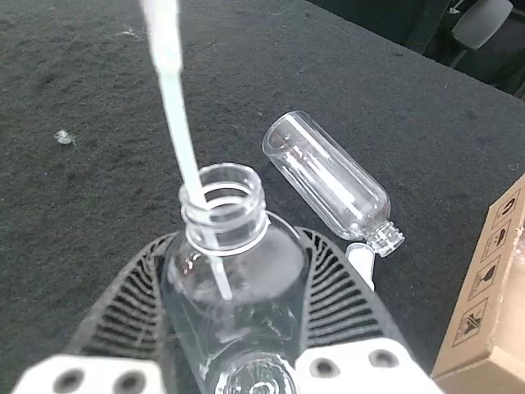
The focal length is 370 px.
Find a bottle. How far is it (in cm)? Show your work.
Pixel: (238, 332)
Opposite edges: (162, 274), (304, 285)
Apparent size = √((304 − 162)² + (285 − 274)²) = 142 px
True size ≈ 4.1 cm
Depth = focal length × true size / apparent size = 370 × 4.1 / 142 = 10.7 cm
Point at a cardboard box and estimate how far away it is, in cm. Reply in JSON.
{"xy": [480, 360], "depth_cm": 16.2}
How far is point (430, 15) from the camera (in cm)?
68.0
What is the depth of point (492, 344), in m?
0.158
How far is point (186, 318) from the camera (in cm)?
10.4
